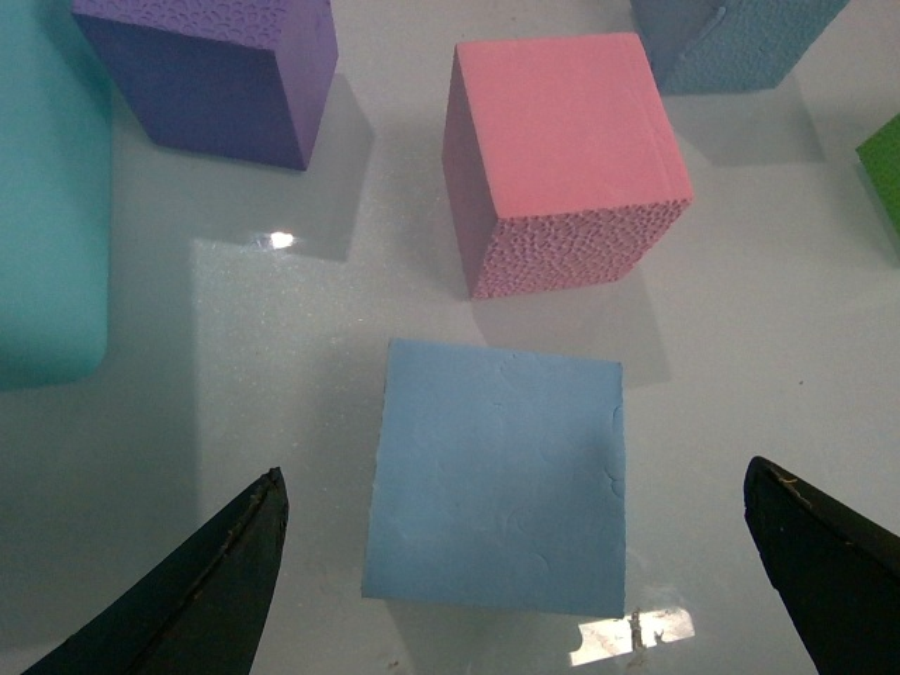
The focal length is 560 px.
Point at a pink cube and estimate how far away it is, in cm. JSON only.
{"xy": [563, 156], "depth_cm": 15.6}
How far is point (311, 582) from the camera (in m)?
0.174
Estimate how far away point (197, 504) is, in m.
0.178
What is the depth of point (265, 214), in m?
0.212
